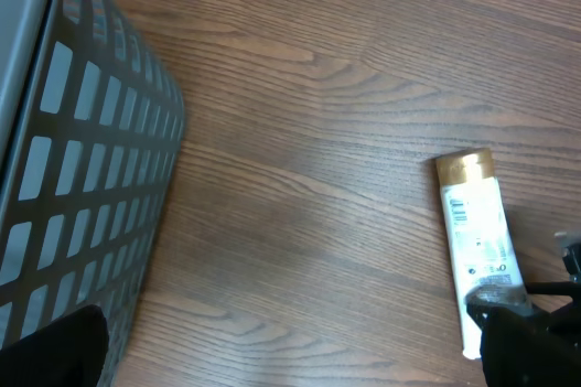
Operator: The grey plastic grid-walled basket at (x=92, y=144) - right of the hand or not? (yes/no)
Robot: No.
Operator: The gold cap at (x=464, y=165) - right of the hand or not? (yes/no)
Robot: Yes.
Operator: After a 20 inches push forward along its pointing axis, is the end effector still shy of the gold cap at (x=464, y=165)? (yes/no)
Robot: No.
